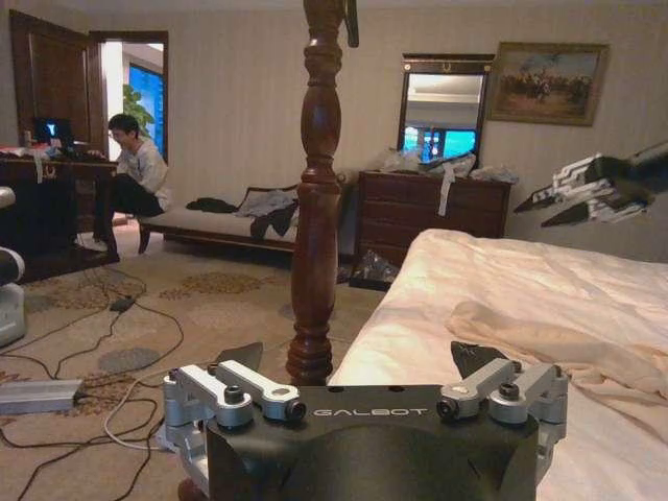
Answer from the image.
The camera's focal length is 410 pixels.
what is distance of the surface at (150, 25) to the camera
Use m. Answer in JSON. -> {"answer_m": 4.16}
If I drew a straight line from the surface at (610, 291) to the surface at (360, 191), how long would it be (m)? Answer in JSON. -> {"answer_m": 2.48}
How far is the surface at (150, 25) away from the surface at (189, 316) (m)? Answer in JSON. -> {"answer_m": 3.43}
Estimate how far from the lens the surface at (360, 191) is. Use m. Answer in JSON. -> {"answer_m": 3.39}
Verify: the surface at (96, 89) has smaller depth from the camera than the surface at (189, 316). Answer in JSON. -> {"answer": false}
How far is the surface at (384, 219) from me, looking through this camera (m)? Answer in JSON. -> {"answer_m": 3.39}
